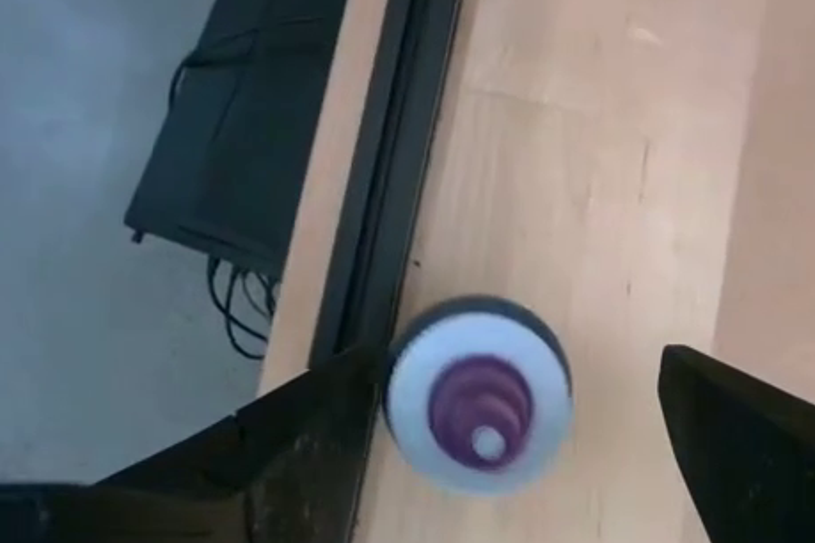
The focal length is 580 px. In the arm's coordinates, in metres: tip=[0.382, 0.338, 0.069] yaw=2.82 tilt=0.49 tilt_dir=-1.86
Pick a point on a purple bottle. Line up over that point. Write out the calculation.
Purple bottle: pixel (480, 409)
Where the gripper would land: (523, 368)
Offset right in the image: about -0.008 m
Offset up in the image: about -0.005 m
Image right, in the arm's axes = (cos(yaw), sin(yaw)) = (cos(2.82), sin(2.82)) = (-0.949, 0.316)
Image up, in the arm's axes = (-sin(yaw), cos(yaw)) = (-0.316, -0.949)
Move = offset right * image right + offset up * image up = -0.008 * (-0.949, 0.316) + (-0.005) * (-0.316, -0.949) = (0.009, 0.002) m
Target = tip + move = (0.382, 0.338) + (0.009, 0.002) = (0.391, 0.340) m
Length of the move = sqrt(0.009^2 + 0.002^2) = 0.009 m
Lined up before moving (within 0.02 m)? 0.009 < 0.02, so yes
